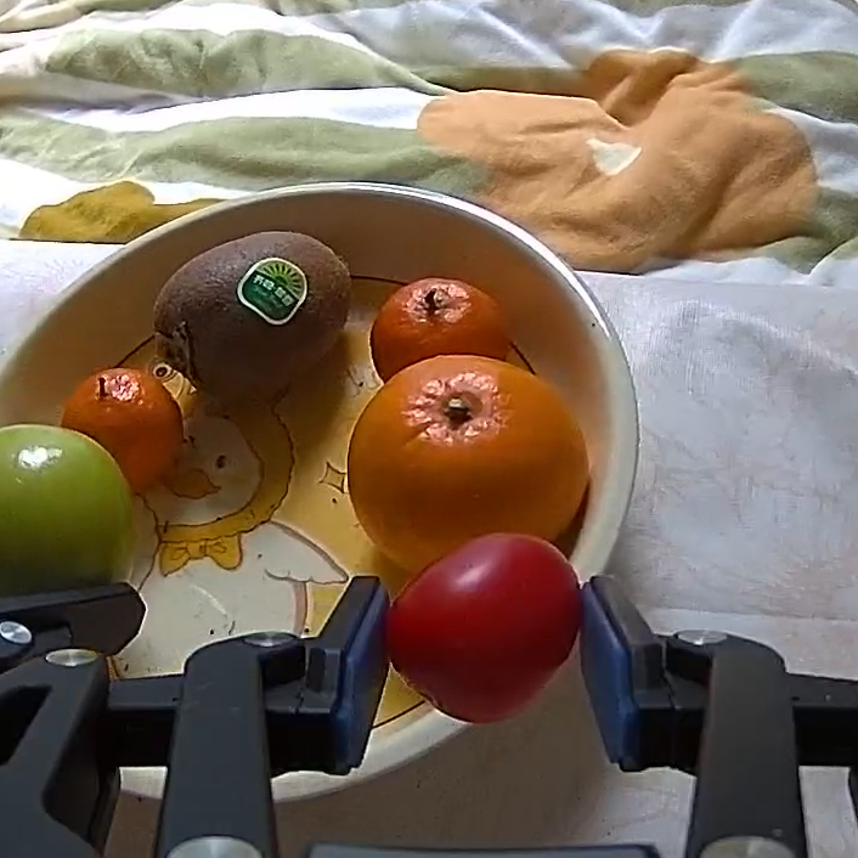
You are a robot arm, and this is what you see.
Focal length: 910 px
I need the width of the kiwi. 5.8 cm
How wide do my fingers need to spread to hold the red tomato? 3.1 cm
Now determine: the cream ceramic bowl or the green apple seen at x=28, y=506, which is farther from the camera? the cream ceramic bowl
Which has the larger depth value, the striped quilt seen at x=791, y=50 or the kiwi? the striped quilt
